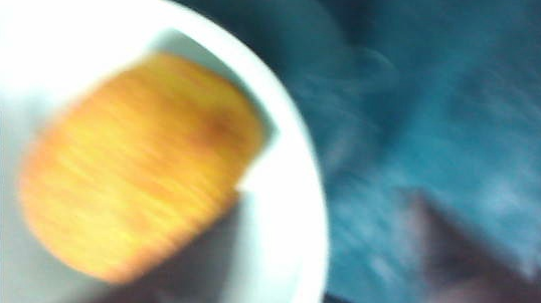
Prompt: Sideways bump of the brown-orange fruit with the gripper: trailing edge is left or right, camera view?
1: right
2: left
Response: 1

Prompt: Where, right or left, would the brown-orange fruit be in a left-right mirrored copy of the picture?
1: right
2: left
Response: 1

